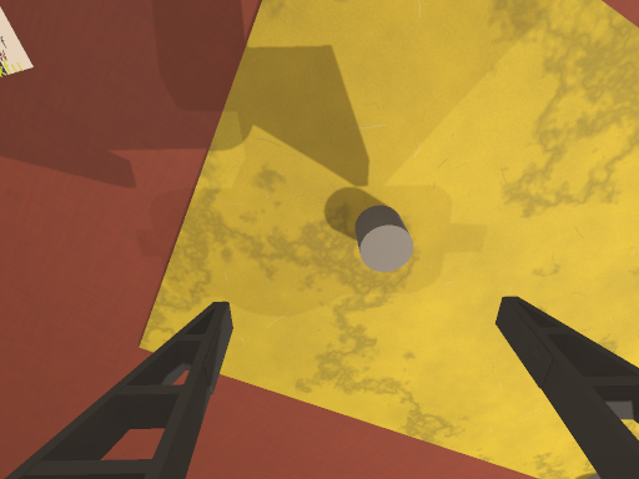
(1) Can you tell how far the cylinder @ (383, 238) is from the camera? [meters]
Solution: 0.152
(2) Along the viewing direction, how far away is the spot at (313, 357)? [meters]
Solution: 0.215
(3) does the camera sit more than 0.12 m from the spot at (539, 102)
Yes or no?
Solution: Yes.
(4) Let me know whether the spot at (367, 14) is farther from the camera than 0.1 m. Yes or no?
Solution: Yes.
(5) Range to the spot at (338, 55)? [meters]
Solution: 0.140
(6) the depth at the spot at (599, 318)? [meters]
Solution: 0.203
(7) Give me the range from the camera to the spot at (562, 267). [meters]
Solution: 0.187
